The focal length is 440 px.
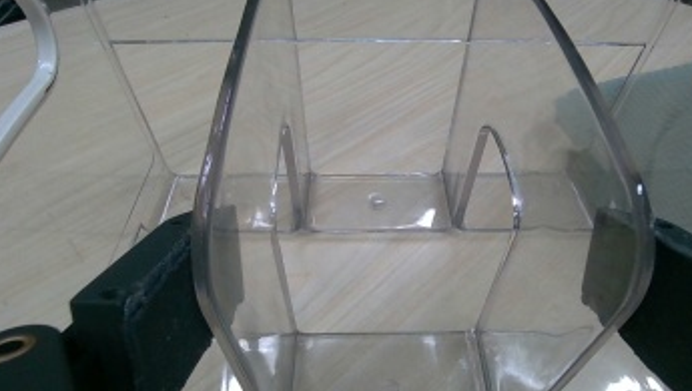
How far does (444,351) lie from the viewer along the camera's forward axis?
7.29 inches

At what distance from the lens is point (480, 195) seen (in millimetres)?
239

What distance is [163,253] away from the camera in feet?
0.235

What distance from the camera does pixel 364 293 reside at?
0.206m

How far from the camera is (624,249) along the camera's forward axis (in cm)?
7.5

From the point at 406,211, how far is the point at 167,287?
18.0 centimetres

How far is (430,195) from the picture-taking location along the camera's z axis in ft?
0.805

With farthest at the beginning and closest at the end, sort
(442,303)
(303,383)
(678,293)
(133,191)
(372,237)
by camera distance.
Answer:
(133,191) > (372,237) > (442,303) > (303,383) > (678,293)

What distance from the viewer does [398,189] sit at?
0.250 meters

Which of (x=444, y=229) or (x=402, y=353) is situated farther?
(x=444, y=229)

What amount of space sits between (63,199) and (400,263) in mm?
191

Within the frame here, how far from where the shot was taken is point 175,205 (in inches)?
9.70

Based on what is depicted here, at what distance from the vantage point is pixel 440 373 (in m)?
0.179

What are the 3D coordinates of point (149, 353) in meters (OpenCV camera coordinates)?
(-0.028, 0.023, 0.064)

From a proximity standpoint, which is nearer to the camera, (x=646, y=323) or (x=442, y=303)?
(x=646, y=323)

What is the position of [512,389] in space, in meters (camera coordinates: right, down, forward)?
(0.063, 0.074, 0.160)

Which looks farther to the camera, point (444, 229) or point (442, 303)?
point (444, 229)

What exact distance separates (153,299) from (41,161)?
0.263 metres

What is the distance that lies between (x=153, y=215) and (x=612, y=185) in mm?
226

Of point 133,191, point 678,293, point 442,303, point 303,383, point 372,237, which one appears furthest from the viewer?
point 133,191

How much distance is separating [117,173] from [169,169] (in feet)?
0.098

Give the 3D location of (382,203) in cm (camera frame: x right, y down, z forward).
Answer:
(2.0, 0.4, 24.2)
